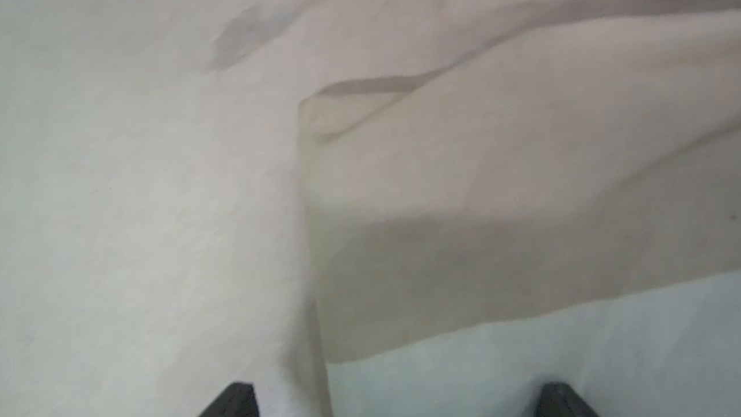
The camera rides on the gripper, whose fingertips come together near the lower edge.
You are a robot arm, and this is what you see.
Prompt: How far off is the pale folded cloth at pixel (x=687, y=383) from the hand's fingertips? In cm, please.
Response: I'd put it at 7.3 centimeters.

